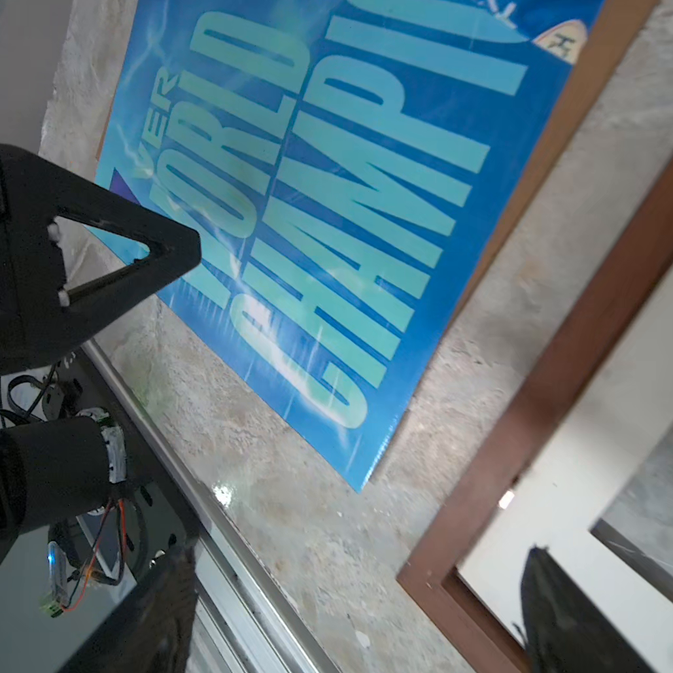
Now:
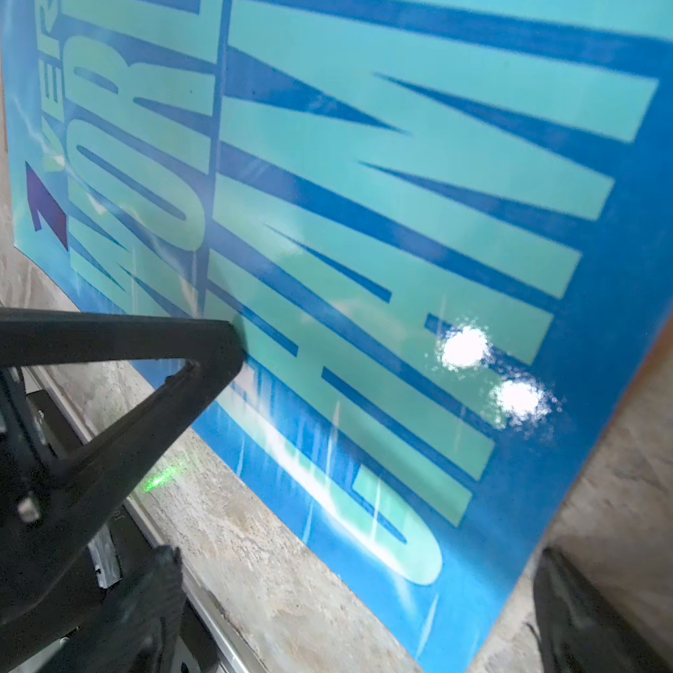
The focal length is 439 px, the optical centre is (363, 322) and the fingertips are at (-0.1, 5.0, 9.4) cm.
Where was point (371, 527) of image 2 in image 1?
[329, 400]
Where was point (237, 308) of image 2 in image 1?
[268, 274]
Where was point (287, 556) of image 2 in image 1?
[271, 437]
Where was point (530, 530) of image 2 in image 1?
[411, 381]
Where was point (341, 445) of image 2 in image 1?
[319, 352]
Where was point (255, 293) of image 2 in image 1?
[281, 265]
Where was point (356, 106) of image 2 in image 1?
[355, 174]
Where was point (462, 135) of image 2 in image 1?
[400, 195]
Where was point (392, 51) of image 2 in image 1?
[375, 154]
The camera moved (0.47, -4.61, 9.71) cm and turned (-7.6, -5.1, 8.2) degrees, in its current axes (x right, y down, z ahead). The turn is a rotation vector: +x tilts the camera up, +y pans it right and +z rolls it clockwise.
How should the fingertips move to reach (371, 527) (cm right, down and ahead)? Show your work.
In image 1: (329, 400)
Lens distortion: small
Without the rotation = (329, 400) rotated by (7.6, 5.1, -8.2) degrees = (375, 342)
Parallax in y = 342 - 527 = -185 px
Pixels from centre = 342 - 322 = 20 px
Depth = (focal length * move down - pixels from centre * move ahead) / parallax = (439 * (-4.61) - 20 * 9.71) / (-185) = (-2023.79 - 194.2) / (-185) = -2217.99 / (-185) = 12.0 cm
Right of the camera ≈ 0.2 cm
Down from the camera ≈ 5.2 cm
Offset = (right, down, depth) - fingertips = (0.2, 5.2, 12.0) - (-0.1, 5.0, 9.4) = (0.3, 0.2, 2.6) cm
Would closing now pinch that exact spot? no
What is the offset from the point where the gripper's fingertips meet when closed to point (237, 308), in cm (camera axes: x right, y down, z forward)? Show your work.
In image 1: (268, 274)
Lens distortion: small
Without the rotation = (268, 274) rotated by (7.6, 5.1, -8.2) degrees = (297, 227)
Parallax in y = 227 - 308 = -81 px
Pixels from centre = 227 - 322 = -95 px
Depth = (focal length * move down - pixels from centre * move ahead) / parallax = (439 * (-4.61) - (-95) * 9.71) / (-81) = (-2023.79 - (-922.45)) / (-81) = -1101.34 / (-81) = 13.6 cm
Right of the camera = (x - centre x) * depth / focal length = (237 - 363) * 13.6 / 439 = -3.9 cm
Down from the camera = (y - centre y) * depth / focal length = (308 - 322) * 13.6 / 439 = -0.4 cm
Offset = (right, down, depth) - fingertips = (-3.9, -0.4, 13.6) - (-0.1, 5.0, 9.4) = (-3.8, -5.4, 4.2) cm
Would closing now pinch that exact spot? no
